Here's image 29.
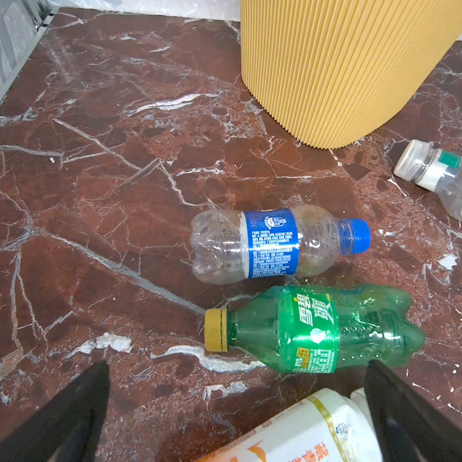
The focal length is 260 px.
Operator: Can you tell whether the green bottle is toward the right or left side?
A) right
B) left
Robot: A)
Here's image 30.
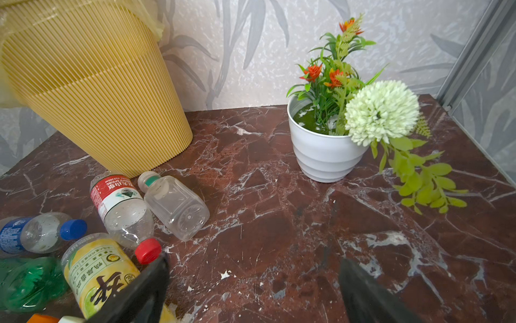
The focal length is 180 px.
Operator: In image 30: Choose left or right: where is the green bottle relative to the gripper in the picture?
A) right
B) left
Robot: B)
